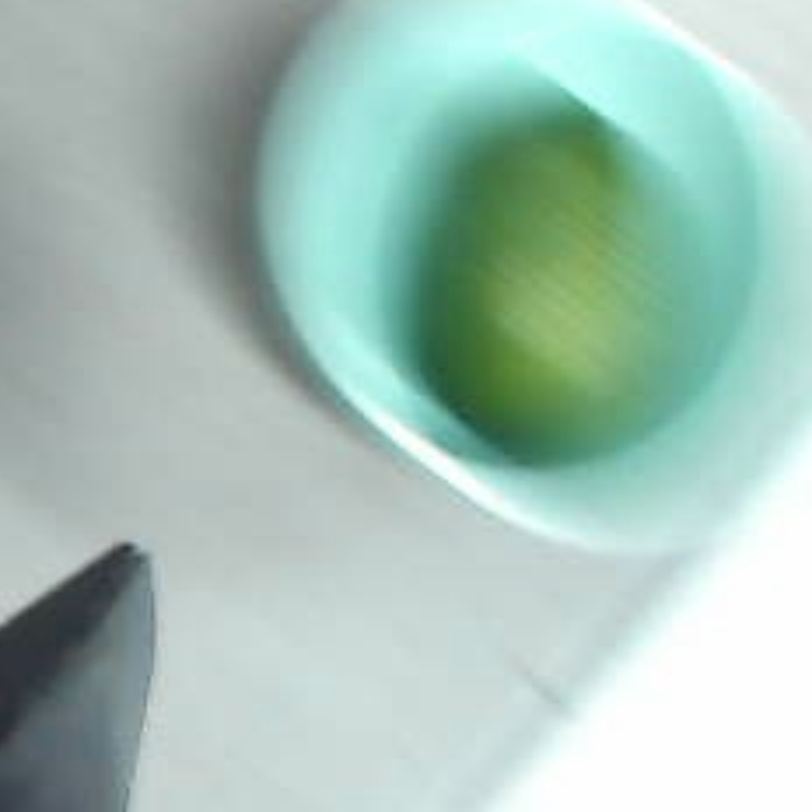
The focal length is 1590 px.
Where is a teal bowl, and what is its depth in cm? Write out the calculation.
Pixel: (687, 110)
Endpoints: (287, 72), (796, 412)
Size in the image = √((796 - 287)² + (412 - 72)²) = 612 px
True size ≈ 15.8 cm
Distance from the camera = focal length · true size / size in the image = 1590 · 15.8 / 612 = 41.0 cm
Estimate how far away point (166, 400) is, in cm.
34.9
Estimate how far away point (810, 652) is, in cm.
39.9
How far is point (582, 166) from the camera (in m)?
0.355
